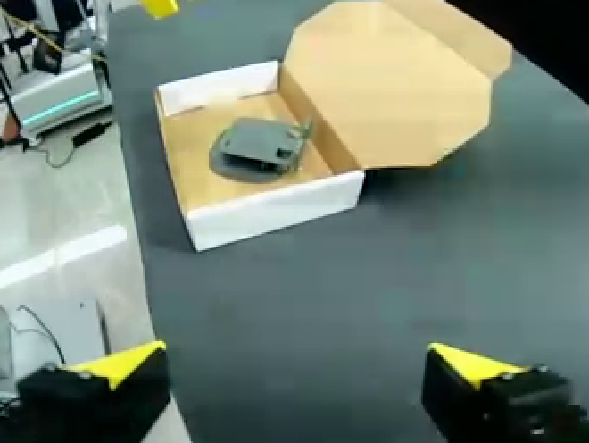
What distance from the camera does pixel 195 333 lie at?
0.821 feet

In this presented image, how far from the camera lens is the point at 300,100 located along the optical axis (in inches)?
14.82

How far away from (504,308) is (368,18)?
33.2cm

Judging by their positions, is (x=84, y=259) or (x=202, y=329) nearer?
(x=202, y=329)

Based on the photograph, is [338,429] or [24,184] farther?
[24,184]

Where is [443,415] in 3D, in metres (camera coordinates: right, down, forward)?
(0.042, 0.056, 0.091)

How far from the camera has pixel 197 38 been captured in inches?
21.18

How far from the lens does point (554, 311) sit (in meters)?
0.257

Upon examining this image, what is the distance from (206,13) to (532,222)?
2.082 feet

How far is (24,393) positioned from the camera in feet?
0.205

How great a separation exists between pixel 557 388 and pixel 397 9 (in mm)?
421

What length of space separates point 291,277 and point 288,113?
20.3 centimetres

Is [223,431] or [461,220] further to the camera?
[461,220]

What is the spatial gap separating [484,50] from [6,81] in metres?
2.558

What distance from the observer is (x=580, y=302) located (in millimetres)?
260

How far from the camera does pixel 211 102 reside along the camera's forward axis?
40.6cm

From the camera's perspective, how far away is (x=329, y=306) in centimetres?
26.6

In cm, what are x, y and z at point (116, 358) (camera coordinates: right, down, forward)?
(-4.9, 3.8, 9.1)

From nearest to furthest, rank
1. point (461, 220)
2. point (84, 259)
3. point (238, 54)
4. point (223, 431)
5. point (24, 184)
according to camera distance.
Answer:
point (223, 431) < point (461, 220) < point (238, 54) < point (84, 259) < point (24, 184)

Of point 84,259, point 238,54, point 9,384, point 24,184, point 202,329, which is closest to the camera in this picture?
point 202,329

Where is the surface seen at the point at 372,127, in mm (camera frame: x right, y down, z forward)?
(67, -80, 310)

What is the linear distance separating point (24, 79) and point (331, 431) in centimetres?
195.4

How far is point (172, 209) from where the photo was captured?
319 mm
